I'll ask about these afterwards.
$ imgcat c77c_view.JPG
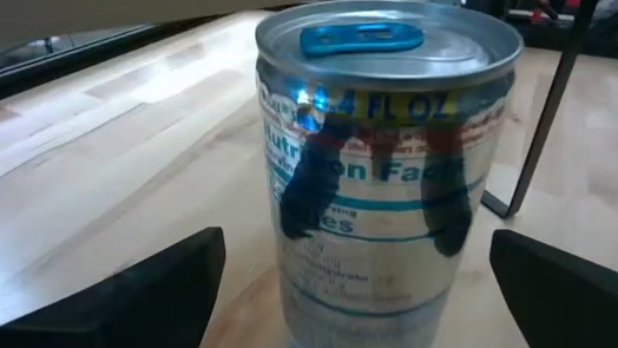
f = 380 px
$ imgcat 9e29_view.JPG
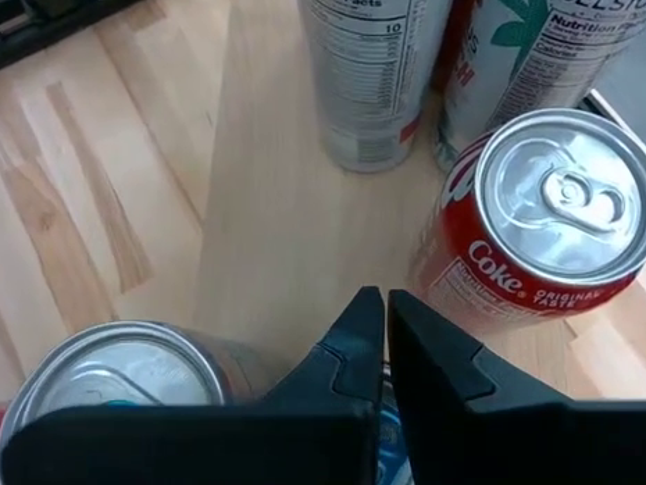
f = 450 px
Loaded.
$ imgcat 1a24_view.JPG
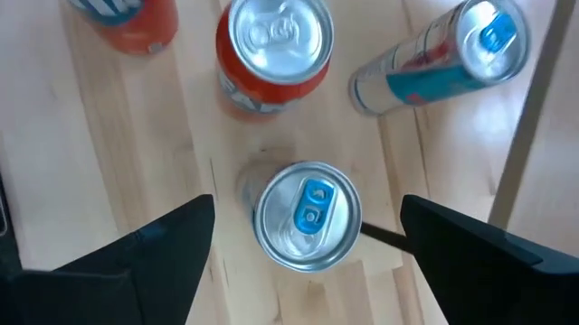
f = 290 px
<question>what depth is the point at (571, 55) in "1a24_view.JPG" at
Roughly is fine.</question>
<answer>6 in</answer>
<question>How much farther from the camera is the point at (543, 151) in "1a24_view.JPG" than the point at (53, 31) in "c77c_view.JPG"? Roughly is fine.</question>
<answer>3 in</answer>
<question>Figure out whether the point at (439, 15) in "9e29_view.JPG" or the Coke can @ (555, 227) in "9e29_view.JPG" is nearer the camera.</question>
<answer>the Coke can @ (555, 227) in "9e29_view.JPG"</answer>
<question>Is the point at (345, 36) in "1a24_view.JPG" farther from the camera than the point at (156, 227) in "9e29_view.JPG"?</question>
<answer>no</answer>
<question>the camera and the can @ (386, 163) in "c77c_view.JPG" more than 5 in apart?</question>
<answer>no</answer>
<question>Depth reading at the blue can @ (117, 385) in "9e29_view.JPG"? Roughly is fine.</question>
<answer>4 in</answer>
